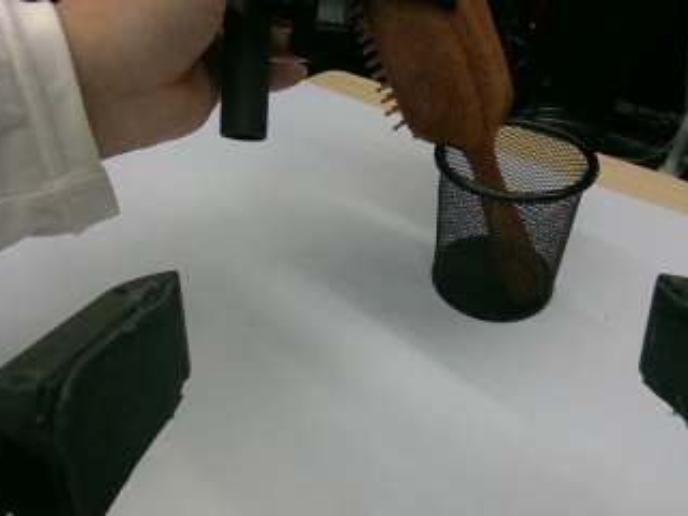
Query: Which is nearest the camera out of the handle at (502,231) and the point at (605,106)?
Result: the handle at (502,231)
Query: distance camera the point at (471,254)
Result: approximately 26.9 centimetres
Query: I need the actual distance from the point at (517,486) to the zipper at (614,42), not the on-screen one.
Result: not in view
